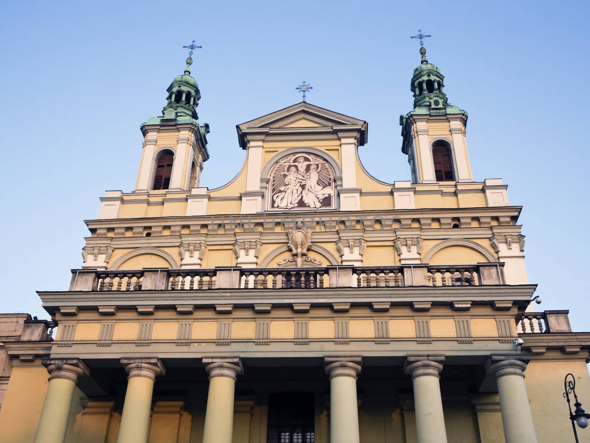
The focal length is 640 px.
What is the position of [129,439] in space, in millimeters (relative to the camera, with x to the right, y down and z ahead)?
(-4508, 5906, 17542)

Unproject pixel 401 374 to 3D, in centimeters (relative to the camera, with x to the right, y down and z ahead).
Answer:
(355, 511, 2146)

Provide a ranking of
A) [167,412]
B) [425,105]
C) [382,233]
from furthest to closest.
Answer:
[425,105] > [382,233] > [167,412]

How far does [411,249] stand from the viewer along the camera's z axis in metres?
25.6

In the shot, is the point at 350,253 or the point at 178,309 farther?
the point at 350,253

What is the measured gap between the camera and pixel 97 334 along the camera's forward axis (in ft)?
64.0

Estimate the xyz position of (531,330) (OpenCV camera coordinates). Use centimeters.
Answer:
(809, 373, 2183)

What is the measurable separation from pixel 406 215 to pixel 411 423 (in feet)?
28.8

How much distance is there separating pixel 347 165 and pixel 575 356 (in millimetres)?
12117

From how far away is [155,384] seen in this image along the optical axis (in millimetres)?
22298

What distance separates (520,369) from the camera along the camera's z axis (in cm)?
1806

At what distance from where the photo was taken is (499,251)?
83.5 ft

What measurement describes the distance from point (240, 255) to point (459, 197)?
9726 millimetres

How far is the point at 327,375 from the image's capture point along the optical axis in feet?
70.4

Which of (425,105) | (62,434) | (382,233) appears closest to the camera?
(62,434)

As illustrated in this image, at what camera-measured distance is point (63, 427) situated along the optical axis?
18215 millimetres

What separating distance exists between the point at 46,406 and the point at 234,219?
36.2 ft

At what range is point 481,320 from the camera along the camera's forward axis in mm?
18853

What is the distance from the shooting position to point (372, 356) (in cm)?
1850

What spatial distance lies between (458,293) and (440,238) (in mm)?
7467

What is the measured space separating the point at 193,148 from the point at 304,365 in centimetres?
1581

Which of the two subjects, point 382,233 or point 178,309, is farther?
point 382,233

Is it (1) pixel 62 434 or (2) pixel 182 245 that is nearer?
(1) pixel 62 434
